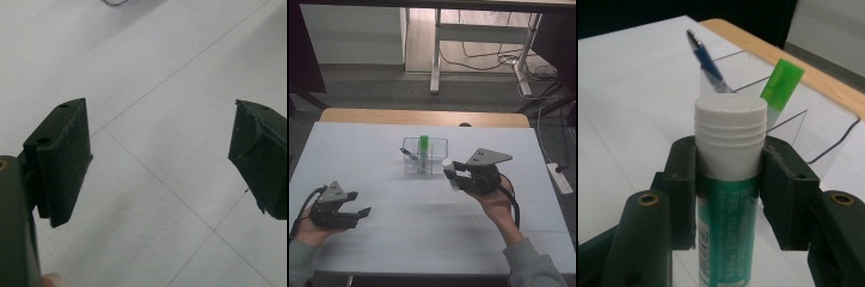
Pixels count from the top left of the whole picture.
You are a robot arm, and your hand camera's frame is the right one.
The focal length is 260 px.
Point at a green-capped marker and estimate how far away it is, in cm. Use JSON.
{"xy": [778, 87], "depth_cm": 22.4}
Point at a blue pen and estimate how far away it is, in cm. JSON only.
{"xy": [707, 62], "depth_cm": 22.6}
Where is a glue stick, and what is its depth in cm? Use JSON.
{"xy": [727, 198], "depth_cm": 9.2}
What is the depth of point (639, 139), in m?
0.307
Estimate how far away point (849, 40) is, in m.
1.502
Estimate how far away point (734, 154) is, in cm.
8.8
